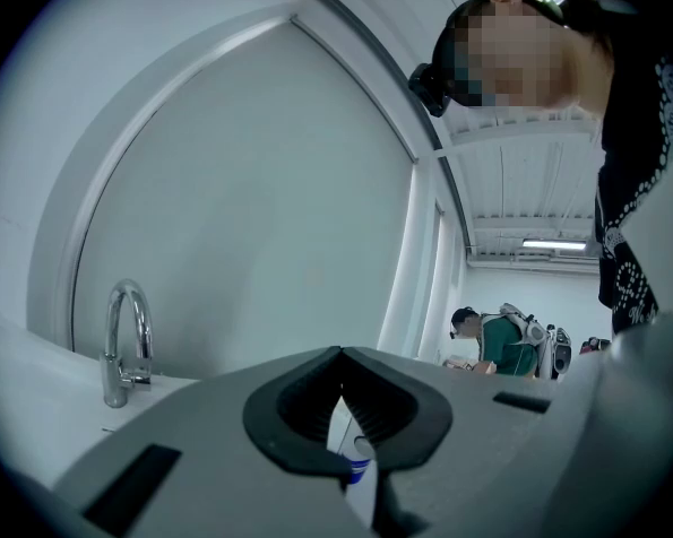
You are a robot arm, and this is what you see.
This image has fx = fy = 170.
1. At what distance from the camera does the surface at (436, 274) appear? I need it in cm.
205.5 cm
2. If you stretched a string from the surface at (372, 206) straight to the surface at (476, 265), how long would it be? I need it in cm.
403.7 cm
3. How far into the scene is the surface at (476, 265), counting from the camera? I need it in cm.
347.6 cm
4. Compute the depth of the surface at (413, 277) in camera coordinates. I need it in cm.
122.2 cm
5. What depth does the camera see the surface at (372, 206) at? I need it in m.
1.060 m
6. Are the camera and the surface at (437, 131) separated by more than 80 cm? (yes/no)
yes
